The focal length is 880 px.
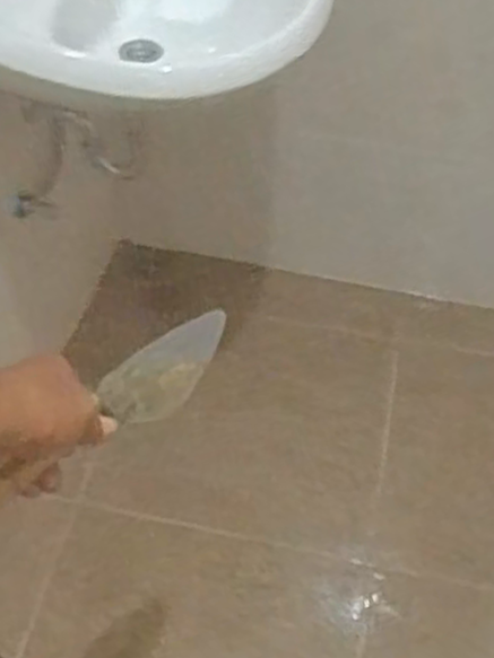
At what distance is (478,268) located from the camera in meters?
1.849

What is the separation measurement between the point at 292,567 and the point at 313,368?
1.391ft

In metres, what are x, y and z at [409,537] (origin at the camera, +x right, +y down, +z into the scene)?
(0.271, 0.349, 1.507)

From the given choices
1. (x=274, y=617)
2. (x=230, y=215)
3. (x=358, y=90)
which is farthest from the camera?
(x=230, y=215)

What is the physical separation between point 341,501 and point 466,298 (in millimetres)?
592

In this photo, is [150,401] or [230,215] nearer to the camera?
[150,401]

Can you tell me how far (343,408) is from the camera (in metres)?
1.681

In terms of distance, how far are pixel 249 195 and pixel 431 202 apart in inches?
14.09

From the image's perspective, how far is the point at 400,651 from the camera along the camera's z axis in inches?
53.23

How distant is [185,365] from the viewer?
0.725 metres

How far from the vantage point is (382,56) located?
61.64 inches

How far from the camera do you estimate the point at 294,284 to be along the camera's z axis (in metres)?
1.876

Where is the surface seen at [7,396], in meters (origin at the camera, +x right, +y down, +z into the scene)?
(-0.138, 0.039, 0.505)

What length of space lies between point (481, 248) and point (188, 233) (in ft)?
1.948

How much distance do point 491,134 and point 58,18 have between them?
32.81 inches

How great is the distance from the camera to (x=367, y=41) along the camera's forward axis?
155.4 centimetres

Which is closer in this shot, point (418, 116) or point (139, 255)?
point (418, 116)

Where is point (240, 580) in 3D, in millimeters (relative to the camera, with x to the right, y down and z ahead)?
(-12, 408, 1446)

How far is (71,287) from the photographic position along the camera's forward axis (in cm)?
169.1

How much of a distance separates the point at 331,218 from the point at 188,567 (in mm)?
746

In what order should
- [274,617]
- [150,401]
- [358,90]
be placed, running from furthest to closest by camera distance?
[358,90], [274,617], [150,401]

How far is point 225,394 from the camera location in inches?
65.55

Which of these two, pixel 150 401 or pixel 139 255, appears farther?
pixel 139 255
